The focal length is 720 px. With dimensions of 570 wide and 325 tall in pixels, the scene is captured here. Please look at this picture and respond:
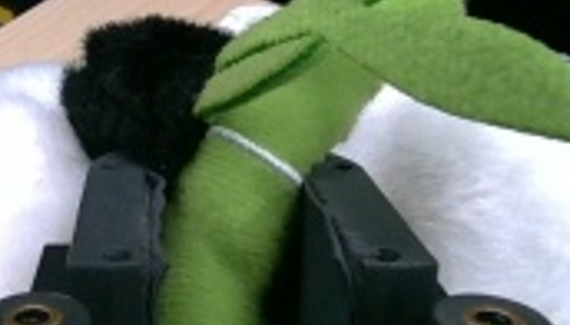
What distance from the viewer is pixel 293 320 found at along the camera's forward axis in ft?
0.31

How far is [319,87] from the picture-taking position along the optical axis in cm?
10.3

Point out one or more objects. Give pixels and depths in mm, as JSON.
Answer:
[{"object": "green bamboo stalk", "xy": [220, 323], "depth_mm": 89}]

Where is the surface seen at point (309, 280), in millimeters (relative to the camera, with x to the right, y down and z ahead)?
(3, 15, 91)

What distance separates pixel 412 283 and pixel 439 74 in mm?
26

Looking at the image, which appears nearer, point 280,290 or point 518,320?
point 518,320

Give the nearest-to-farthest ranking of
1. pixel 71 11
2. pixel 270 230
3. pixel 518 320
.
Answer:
pixel 518 320, pixel 270 230, pixel 71 11

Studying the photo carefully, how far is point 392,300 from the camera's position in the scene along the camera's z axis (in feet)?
0.25

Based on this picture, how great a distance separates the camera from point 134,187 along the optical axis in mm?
92

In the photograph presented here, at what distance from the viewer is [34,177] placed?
9.9 cm

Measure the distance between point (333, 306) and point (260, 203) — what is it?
0.02 metres

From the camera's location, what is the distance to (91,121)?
0.11m

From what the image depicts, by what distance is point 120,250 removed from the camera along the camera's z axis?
0.251ft

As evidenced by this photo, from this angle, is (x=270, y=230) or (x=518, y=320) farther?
(x=270, y=230)

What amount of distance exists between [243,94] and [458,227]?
3.4 cm

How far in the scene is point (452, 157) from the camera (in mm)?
106

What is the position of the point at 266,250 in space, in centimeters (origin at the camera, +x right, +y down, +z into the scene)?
(-0.3, 1.1, 9.5)

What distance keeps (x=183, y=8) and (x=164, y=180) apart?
603mm
